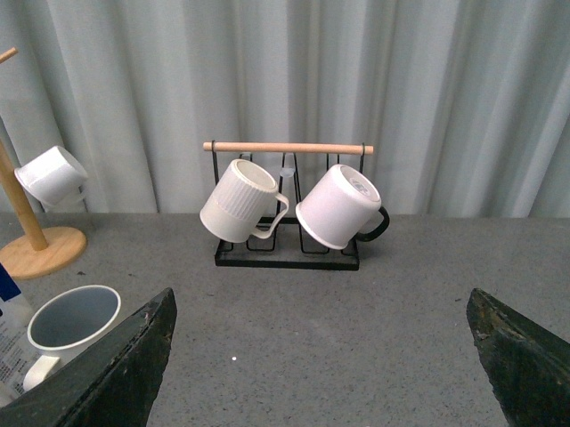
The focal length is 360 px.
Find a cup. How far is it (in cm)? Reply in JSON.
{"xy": [246, 190], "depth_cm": 47.1}
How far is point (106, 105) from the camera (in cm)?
57.9
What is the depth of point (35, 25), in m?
0.55
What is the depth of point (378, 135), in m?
0.66
